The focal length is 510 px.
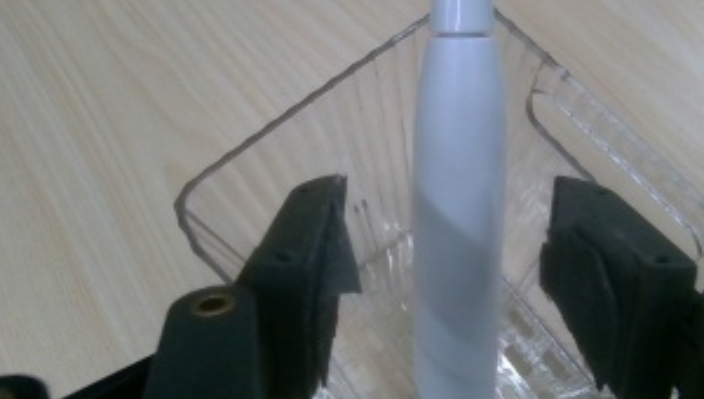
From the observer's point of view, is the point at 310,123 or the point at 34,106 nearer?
the point at 310,123

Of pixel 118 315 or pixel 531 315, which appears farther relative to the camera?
pixel 118 315

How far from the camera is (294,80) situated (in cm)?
26.7

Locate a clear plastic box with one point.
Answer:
[292,134]

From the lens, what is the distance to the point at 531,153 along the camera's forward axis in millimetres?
140

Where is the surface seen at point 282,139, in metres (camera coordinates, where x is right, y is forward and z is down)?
(-0.017, 0.127, -0.015)

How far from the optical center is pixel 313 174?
14.4 centimetres

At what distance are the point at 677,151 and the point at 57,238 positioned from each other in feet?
0.952

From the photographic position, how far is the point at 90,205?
24.9cm

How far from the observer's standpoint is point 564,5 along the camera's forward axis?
270mm

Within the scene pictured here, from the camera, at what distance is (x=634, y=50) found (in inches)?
9.99

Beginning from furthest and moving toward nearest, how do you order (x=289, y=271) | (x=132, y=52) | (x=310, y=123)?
(x=132, y=52)
(x=310, y=123)
(x=289, y=271)

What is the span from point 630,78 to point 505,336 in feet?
0.491

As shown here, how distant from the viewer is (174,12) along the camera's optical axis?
0.972 feet

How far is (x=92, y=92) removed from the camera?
0.911ft

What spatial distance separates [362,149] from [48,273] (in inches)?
6.62

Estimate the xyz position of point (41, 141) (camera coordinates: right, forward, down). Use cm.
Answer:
(-15.4, 26.8, -2.9)

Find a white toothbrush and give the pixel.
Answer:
(456, 191)

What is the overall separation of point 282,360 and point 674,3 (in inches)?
11.74
